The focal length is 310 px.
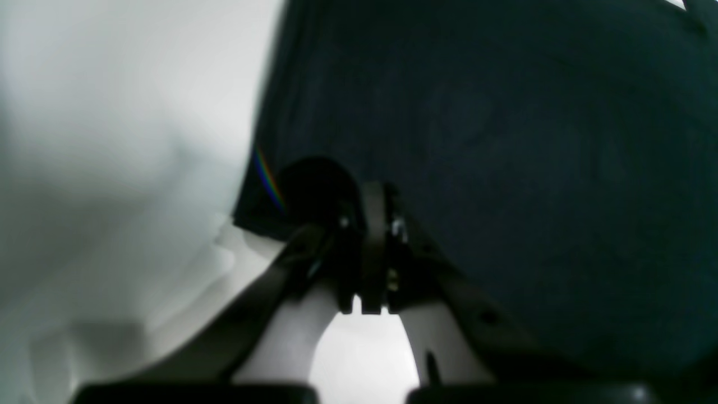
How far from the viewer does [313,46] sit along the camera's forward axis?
20.2 centimetres

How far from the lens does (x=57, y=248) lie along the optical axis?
5.79 inches

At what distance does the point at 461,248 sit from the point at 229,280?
137 mm

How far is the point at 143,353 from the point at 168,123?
121mm

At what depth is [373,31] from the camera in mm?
217

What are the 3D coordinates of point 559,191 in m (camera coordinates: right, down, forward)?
(0.135, -0.009, 0.211)

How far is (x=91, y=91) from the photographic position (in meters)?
0.159

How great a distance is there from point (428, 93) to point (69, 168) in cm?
20.7

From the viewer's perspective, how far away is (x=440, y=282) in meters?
0.072

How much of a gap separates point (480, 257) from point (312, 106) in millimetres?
144

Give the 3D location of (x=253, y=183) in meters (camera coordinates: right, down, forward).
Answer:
(-0.064, -0.013, 0.176)

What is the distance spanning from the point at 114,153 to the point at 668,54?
0.443m

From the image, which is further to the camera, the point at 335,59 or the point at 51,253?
the point at 335,59

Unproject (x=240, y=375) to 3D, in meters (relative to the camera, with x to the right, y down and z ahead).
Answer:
(-0.021, 0.028, 0.051)

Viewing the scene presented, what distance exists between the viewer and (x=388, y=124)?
0.637 ft

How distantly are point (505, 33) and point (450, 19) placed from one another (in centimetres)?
4.8

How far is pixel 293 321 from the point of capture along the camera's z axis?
7.1 cm

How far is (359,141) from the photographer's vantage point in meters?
0.191

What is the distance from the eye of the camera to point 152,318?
15.5 cm

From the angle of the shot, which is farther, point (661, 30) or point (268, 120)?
point (661, 30)

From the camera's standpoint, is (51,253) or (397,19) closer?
(51,253)
